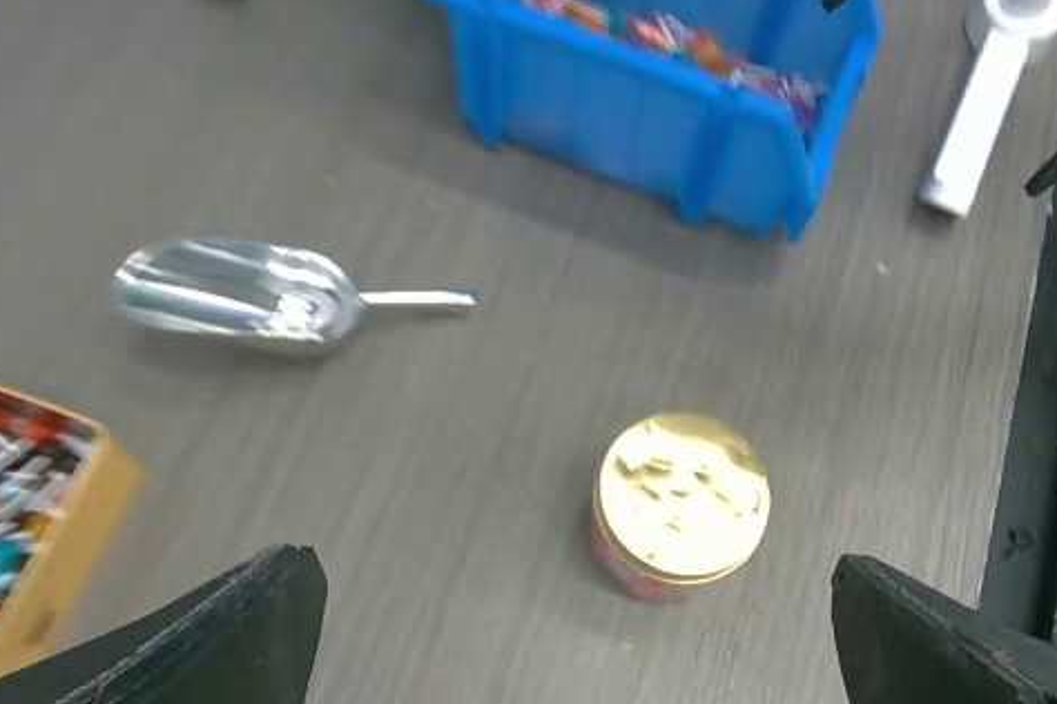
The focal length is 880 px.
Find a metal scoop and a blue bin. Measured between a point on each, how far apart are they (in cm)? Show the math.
Metal scoop: at (266, 297), depth: about 45.4 cm
Blue bin: at (627, 114), depth: about 48.0 cm
Gap across the image: about 21.6 cm
Depth gap = 48.0 - 45.4 = 2.6 cm
Total distance = sqrt(gap across the image^2 + depth gap^2) = sqrt(21.6^2 + 2.6^2) = 21.8 cm
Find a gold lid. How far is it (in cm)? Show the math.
Pixel: (683, 489)
Edges: (598, 495), (768, 495)
Size in the image = 768 - 598 = 170 px
Real size: about 8.0 cm
Depth = focal length * real size / size in the image = 880 * 8.0 / 170 = 41.4 cm
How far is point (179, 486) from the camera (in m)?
0.46
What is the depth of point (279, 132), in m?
0.54
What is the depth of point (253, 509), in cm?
45.9
